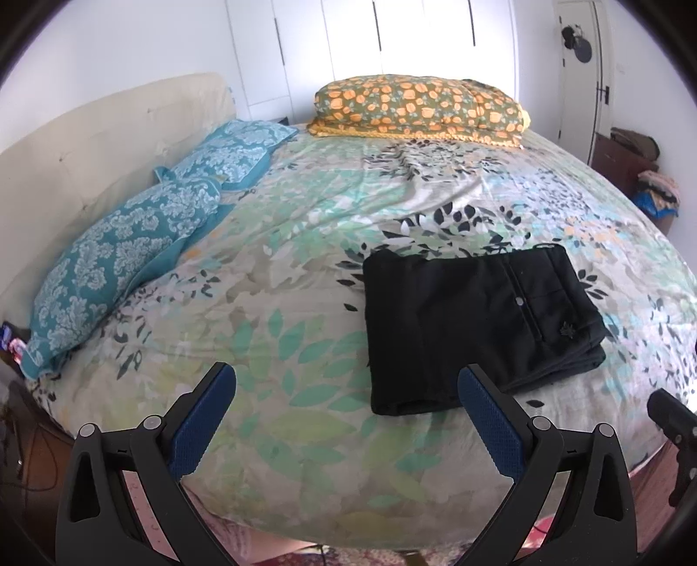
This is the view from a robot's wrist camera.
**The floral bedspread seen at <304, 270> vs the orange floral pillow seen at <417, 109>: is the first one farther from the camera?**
no

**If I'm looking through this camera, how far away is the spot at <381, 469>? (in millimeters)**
213 mm.

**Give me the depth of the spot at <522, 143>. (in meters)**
Looks like 0.897 m.

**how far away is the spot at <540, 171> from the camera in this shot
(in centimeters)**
Somewhere near 67.4 cm.

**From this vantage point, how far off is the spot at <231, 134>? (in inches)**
Approximately 40.6 in.

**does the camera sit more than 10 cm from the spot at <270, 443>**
yes

